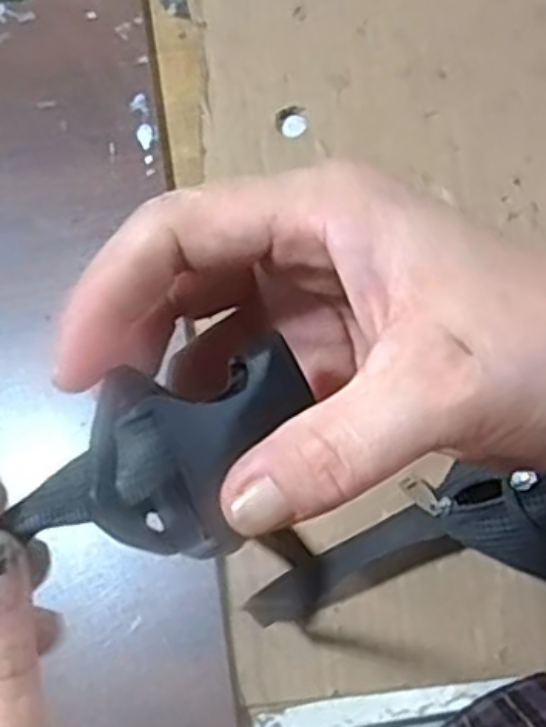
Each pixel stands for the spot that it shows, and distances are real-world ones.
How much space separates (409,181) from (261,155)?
0.095 m

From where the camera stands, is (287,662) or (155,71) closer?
(287,662)

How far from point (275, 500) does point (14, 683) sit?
2.42 inches

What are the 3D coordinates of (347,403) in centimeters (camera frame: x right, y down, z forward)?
(1.6, 0.8, 18.5)

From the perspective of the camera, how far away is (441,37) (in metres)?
0.579

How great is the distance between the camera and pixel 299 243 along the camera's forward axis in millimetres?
200

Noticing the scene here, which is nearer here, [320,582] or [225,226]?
[225,226]

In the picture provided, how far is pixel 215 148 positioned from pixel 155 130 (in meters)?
0.039

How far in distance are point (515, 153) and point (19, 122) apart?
12.38 inches

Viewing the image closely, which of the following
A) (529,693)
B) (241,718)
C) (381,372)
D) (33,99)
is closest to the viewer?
(381,372)

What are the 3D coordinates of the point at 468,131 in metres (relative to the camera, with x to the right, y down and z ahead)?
(0.124, -0.147, 0.558)

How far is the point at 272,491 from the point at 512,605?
340mm

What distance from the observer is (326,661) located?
0.485 metres

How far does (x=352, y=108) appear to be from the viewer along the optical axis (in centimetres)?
56.6

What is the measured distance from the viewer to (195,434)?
0.197m

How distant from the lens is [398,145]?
0.557m

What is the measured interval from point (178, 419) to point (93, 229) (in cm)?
37.3

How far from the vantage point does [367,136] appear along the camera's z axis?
55.9 cm

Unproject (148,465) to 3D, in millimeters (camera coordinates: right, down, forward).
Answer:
(-26, 21, 194)

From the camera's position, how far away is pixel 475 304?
0.603 feet

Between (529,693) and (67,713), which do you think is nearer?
(529,693)

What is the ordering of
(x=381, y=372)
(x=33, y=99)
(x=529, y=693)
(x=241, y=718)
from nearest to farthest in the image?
(x=381, y=372)
(x=529, y=693)
(x=241, y=718)
(x=33, y=99)

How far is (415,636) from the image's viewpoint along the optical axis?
48.9 cm
